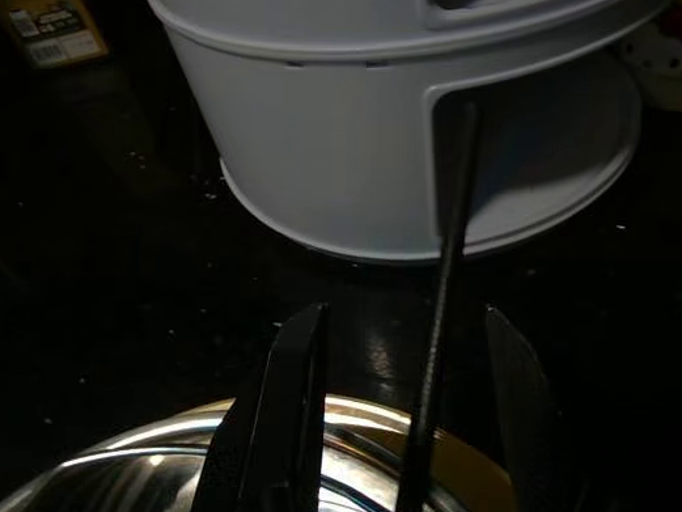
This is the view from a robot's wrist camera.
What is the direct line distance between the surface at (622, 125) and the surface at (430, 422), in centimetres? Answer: 20.2
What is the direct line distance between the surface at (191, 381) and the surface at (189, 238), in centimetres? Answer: 8.0
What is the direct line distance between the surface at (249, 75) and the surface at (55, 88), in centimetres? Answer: 27.8
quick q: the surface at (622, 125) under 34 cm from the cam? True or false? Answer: True
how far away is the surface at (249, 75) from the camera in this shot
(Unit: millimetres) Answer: 173
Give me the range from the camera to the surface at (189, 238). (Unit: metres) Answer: 0.272
